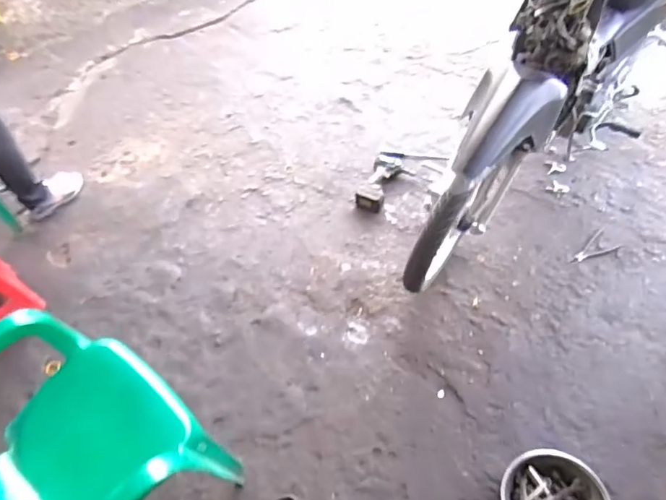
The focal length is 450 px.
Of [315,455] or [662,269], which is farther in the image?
[662,269]

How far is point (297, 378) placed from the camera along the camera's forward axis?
1446 millimetres

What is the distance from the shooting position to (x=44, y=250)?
177.1cm

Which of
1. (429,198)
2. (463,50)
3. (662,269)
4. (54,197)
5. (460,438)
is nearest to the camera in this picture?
(460,438)

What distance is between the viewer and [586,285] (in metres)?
1.65

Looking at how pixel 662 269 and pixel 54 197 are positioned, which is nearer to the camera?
pixel 662 269

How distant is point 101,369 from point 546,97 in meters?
1.30

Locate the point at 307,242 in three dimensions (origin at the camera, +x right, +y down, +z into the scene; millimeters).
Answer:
(-106, -22, 1781)

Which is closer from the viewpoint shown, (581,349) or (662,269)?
(581,349)

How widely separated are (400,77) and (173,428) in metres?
1.98

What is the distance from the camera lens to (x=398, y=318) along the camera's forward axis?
5.163 ft

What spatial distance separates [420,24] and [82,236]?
79.36 inches

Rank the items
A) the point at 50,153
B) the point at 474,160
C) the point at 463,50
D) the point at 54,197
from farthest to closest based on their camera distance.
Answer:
the point at 463,50
the point at 50,153
the point at 54,197
the point at 474,160

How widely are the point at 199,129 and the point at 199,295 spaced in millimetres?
932

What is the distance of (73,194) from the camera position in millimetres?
1944

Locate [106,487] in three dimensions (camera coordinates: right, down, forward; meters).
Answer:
(-0.487, 0.509, 0.883)

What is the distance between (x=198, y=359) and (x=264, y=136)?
110.5cm

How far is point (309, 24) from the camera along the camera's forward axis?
266.6 centimetres

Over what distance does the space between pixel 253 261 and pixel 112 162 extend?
0.91 metres

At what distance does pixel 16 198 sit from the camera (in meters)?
1.81

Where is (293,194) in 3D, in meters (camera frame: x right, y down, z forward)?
(-0.172, -0.223, 1.934)

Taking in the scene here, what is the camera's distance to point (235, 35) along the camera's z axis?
2.59 m

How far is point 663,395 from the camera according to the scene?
1.40m
